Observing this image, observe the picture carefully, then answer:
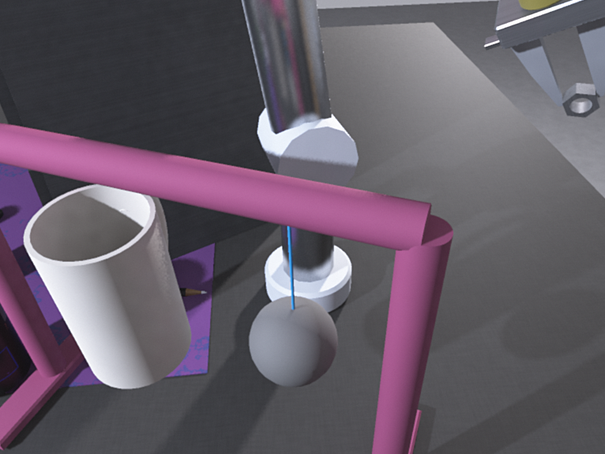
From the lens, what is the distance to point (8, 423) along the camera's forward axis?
0.445 metres

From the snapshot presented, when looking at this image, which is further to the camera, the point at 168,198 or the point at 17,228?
the point at 17,228

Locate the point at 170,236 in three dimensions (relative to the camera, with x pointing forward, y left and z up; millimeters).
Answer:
(615, 163, -12)

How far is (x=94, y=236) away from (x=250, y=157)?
32.7 centimetres

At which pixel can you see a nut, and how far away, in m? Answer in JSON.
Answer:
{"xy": [580, 107], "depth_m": 0.552}

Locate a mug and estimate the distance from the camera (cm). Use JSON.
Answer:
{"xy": [115, 287], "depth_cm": 26.0}

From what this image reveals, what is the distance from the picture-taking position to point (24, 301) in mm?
427

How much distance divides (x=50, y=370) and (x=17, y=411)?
0.141ft

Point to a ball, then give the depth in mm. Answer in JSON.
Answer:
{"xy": [293, 342], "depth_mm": 292}

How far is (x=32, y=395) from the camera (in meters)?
0.467

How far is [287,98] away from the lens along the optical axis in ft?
1.364

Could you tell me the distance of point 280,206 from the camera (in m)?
0.243

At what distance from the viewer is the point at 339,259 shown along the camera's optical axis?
577 millimetres

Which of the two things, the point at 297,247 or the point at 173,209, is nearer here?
the point at 297,247

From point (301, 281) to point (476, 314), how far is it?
0.197 meters

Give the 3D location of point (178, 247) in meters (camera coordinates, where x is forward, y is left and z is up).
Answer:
(0.630, 0.157, -0.026)

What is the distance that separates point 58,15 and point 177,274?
309 mm

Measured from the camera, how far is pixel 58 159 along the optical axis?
11.21 inches

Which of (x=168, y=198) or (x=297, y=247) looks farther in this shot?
(x=297, y=247)

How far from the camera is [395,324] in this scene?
0.264m
